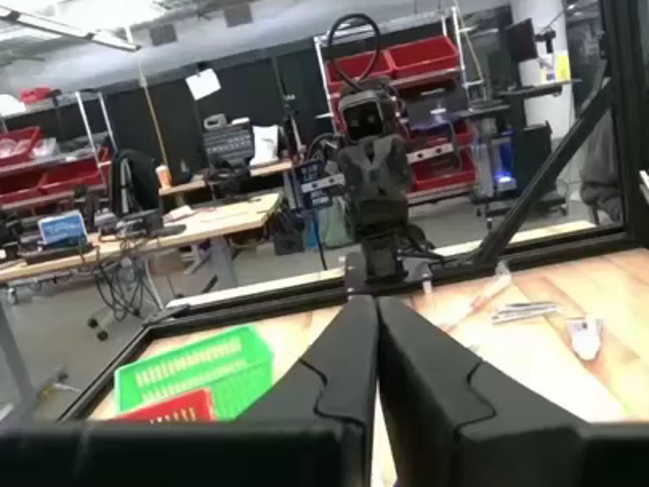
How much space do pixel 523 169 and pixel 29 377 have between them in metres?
3.52

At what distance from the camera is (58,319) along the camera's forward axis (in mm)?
4059

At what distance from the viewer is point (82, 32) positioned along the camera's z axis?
170.50 inches

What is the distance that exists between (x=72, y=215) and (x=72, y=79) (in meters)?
2.87

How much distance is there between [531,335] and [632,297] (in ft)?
0.45

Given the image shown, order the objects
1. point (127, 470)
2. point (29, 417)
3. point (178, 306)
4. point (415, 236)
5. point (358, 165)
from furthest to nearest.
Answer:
point (29, 417), point (178, 306), point (415, 236), point (358, 165), point (127, 470)

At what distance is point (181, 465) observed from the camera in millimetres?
36

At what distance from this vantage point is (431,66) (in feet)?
13.35

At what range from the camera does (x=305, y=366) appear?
0.07 meters

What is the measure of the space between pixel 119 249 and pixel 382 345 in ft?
7.10

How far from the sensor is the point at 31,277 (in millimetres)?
2127

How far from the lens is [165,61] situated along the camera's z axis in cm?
456.5

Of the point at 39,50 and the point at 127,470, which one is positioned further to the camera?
the point at 39,50

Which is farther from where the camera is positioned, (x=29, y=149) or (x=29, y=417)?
(x=29, y=149)

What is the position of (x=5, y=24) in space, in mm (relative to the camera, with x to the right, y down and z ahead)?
(-2705, -1856, 4350)

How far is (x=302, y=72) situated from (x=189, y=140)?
1.12 m

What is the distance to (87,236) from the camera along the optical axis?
7.769ft

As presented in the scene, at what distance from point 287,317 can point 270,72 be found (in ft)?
12.89

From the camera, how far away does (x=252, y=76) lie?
433.9 cm

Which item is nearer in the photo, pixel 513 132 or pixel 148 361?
pixel 148 361

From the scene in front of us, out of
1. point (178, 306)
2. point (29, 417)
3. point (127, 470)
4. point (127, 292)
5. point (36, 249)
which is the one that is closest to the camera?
point (127, 470)

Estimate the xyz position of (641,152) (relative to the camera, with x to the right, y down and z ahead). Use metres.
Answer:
(0.421, -0.120, 0.678)

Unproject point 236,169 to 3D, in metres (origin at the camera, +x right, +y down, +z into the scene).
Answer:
(-0.598, -0.507, 3.526)
